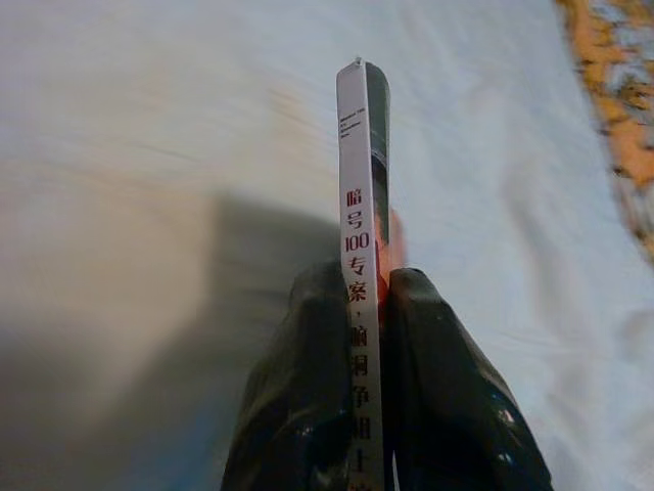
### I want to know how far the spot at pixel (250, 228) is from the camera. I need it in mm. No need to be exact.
approx. 182 mm

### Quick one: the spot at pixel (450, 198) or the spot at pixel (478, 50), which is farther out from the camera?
the spot at pixel (478, 50)

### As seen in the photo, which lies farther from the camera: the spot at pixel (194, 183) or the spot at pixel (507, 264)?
the spot at pixel (507, 264)

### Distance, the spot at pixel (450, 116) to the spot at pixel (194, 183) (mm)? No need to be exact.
approx. 238 mm

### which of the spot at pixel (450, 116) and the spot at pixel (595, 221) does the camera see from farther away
the spot at pixel (595, 221)

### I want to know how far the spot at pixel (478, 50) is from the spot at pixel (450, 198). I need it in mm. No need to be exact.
approx. 211 mm

